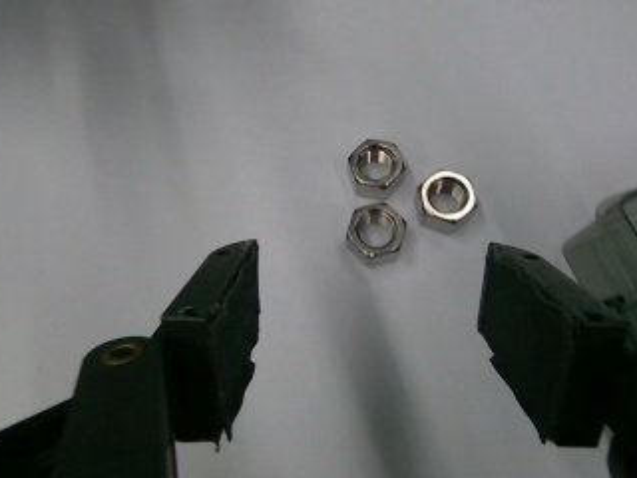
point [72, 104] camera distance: 20.7 centimeters
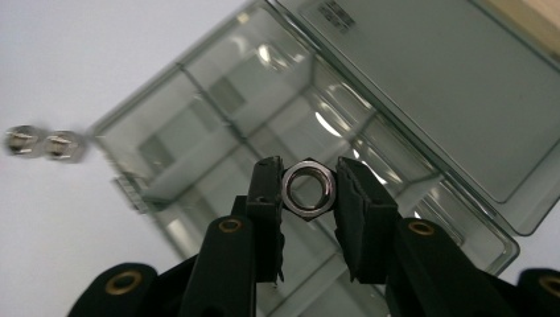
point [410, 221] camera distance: 7.1 centimeters
